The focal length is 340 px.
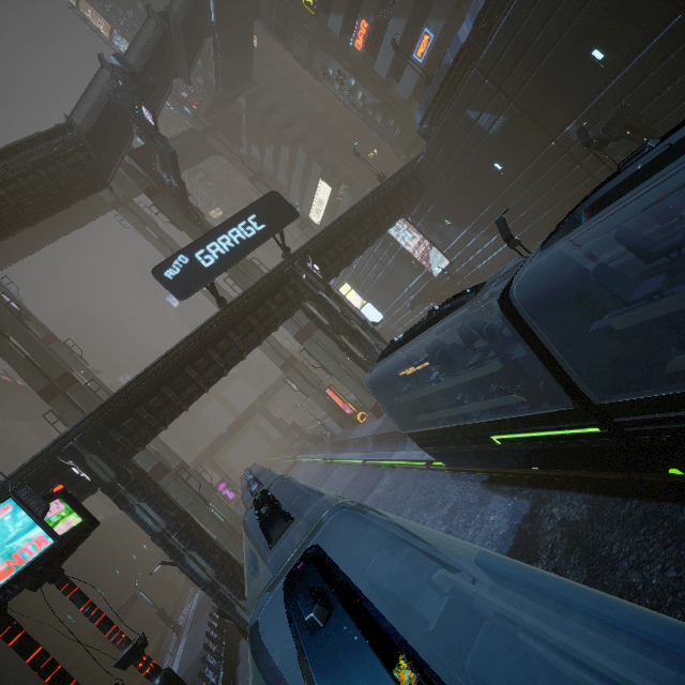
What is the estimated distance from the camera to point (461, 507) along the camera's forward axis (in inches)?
514

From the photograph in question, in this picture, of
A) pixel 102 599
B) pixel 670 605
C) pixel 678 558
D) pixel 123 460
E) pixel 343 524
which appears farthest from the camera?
pixel 102 599

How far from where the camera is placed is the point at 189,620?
28172mm

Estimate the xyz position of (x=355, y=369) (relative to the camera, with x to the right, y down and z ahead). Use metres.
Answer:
(1.16, 2.37, 29.75)

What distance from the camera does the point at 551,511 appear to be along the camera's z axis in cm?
973

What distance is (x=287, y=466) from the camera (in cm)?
6262

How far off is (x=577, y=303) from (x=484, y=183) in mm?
19588

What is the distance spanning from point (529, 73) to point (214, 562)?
28061 millimetres

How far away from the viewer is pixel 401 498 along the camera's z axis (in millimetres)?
17531

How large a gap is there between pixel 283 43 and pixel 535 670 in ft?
169

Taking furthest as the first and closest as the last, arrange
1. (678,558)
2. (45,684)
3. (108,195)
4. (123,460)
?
(108,195) → (45,684) → (123,460) → (678,558)

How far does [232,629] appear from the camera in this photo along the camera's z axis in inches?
717

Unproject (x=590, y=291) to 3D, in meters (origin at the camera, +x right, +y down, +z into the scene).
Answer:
(5.21, -1.07, 7.20)

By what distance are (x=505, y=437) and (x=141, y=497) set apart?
14.9 meters

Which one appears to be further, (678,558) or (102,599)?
(102,599)

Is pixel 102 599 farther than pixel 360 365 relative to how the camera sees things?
Yes

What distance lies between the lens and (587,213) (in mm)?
5422

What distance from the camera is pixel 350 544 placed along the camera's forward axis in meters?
5.20

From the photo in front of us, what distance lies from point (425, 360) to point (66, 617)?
36.7m

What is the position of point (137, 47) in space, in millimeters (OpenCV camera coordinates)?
(-16410, -23609, 27422)

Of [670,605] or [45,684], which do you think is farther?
[45,684]

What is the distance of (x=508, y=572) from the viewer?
2.44 m

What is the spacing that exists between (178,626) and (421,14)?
173 feet
